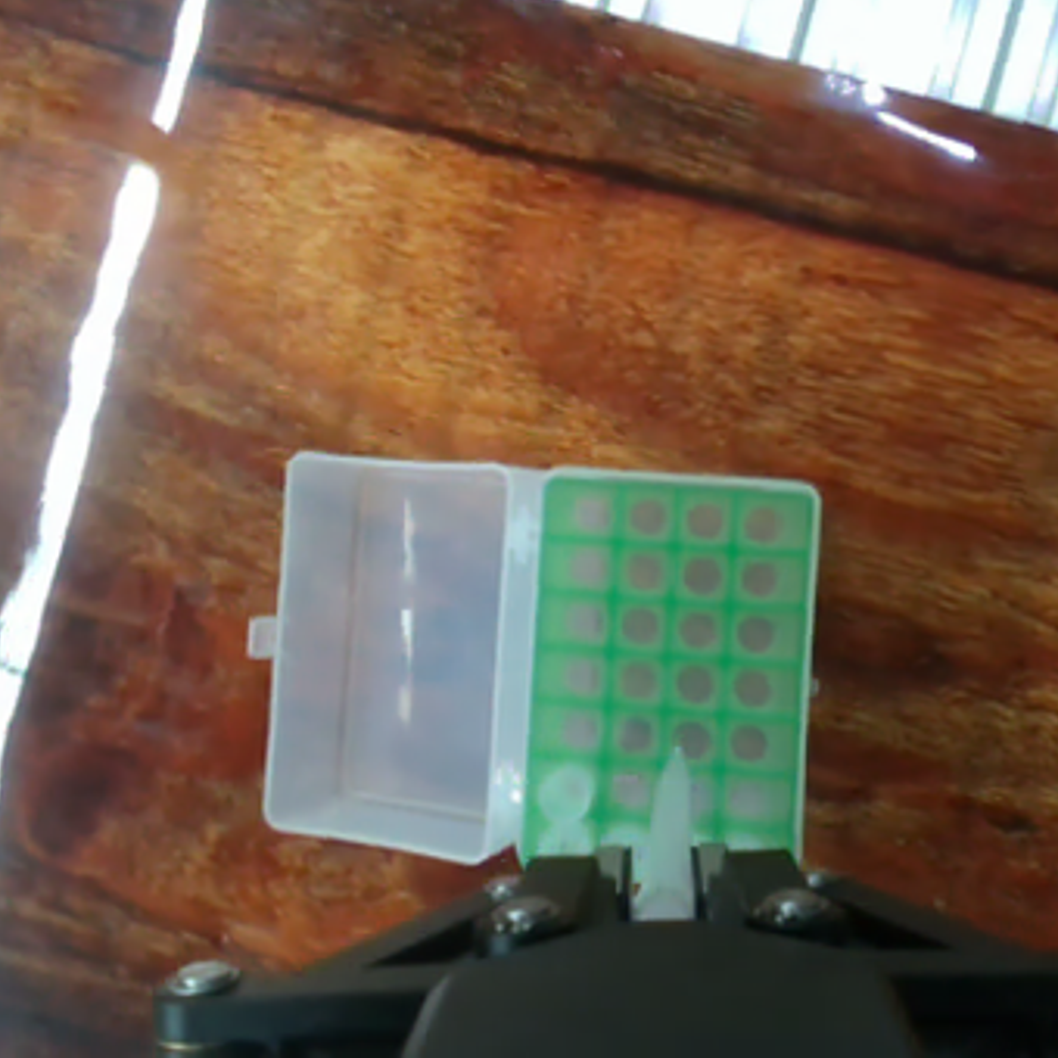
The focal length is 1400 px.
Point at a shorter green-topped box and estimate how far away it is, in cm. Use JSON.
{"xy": [539, 627], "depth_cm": 43.0}
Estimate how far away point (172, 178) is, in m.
0.573
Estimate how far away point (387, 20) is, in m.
0.570
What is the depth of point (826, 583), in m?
0.562
